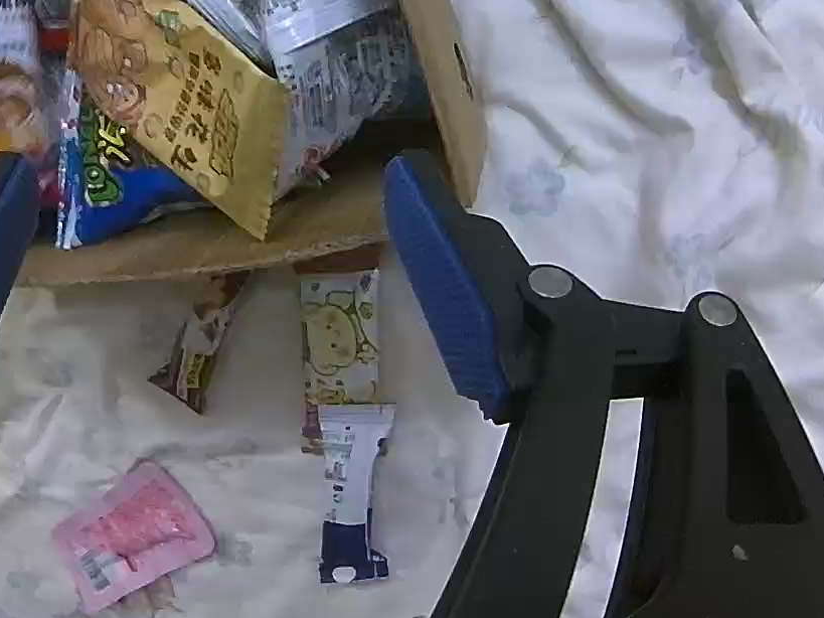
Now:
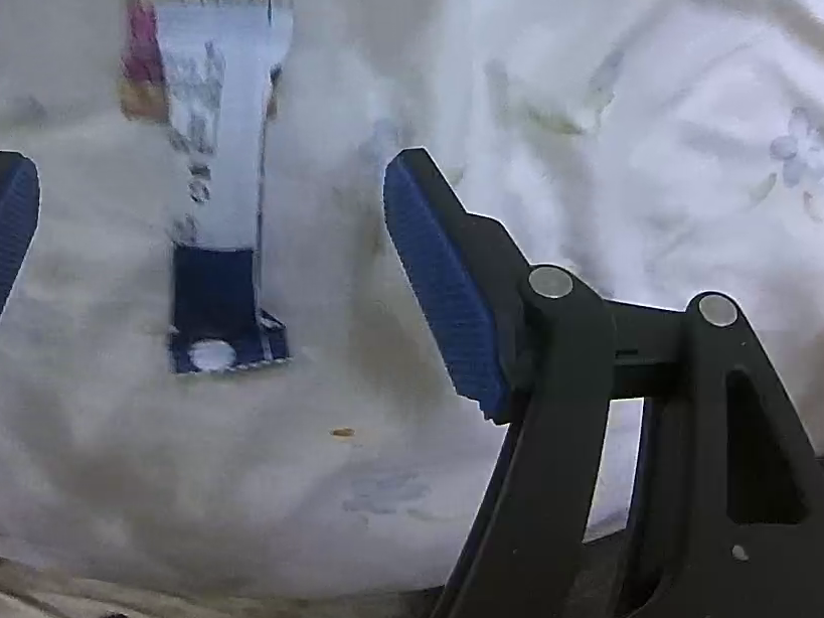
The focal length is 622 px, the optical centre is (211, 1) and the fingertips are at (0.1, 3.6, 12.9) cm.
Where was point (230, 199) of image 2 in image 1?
[353, 501]
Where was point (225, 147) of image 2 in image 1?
[352, 476]
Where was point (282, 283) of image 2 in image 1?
[386, 537]
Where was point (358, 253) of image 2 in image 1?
[430, 521]
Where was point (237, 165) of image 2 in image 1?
[358, 485]
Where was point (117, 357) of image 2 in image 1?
[292, 572]
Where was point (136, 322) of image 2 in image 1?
[305, 554]
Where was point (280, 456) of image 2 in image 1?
out of view
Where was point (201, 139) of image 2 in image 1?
[339, 473]
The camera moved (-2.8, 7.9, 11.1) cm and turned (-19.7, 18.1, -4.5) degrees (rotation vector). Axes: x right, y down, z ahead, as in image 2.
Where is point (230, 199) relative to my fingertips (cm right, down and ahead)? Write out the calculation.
In image 1: (353, 501)
Lens distortion: too large to triangulate
Depth ≈ 13.3 cm
Right of the camera ≈ 0.4 cm
Down from the camera ≈ 4.4 cm
From the fingertips = (right, down, depth) - fingertips = (0.4, 4.4, 13.3) - (0.1, 3.6, 12.9) = (0.3, 0.8, 0.4) cm
Between the fingers? yes
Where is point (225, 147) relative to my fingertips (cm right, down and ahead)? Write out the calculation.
In image 1: (352, 476)
Lens distortion: too large to triangulate
Depth ≈ 13.0 cm
Right of the camera = (x - centre x) · depth / focal length = (225 - 211) · 13.0 / 622 = 0.3 cm
Down from the camera = (y - centre y) · depth / focal length = (147 - 1) · 13.0 / 622 = 3.1 cm
From the fingertips = (right, down, depth) - fingertips = (0.3, 3.1, 13.0) - (0.1, 3.6, 12.9) = (0.2, -0.5, 0.1) cm
Between the fingers? yes
